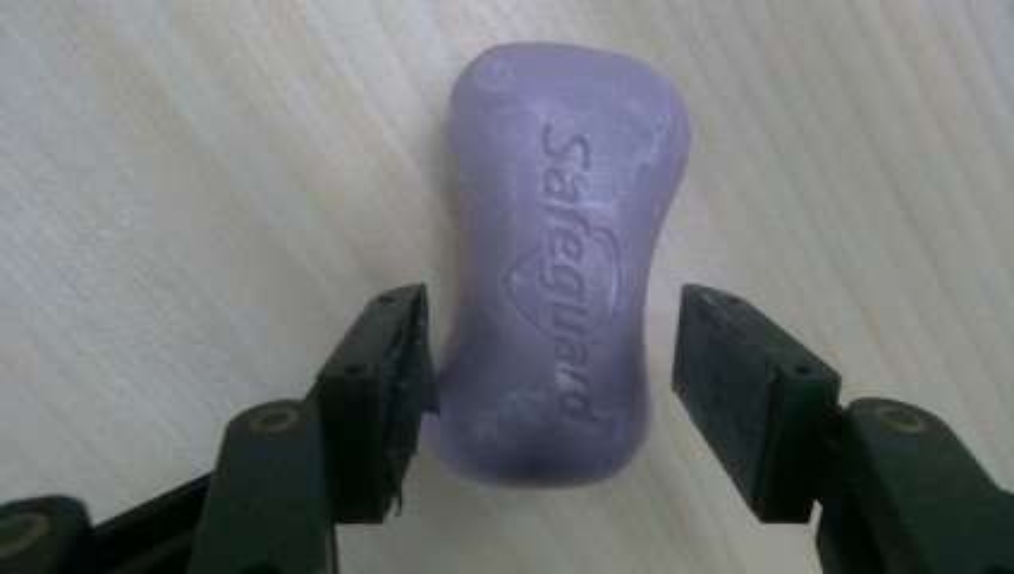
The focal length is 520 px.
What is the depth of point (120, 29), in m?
0.11
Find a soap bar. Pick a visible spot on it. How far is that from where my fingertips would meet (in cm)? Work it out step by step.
Where the fingertips would meet: pixel (547, 317), depth ≈ 11.2 cm
Soap bar: pixel (567, 115), depth ≈ 9.9 cm
Ahead = object depth − fingertip depth = 9.9 − 11.2 = -1.3 cm
Right of the fingertips ≈ 0.3 cm
Down from the fingertips ≈ -3.9 cm
Straight-line distance = √(ahead² + right² + down²) = √((-1.3)² + 0.3² + (-3.9)²) = 4.1 cm
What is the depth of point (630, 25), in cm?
12.9
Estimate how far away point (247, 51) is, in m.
0.12
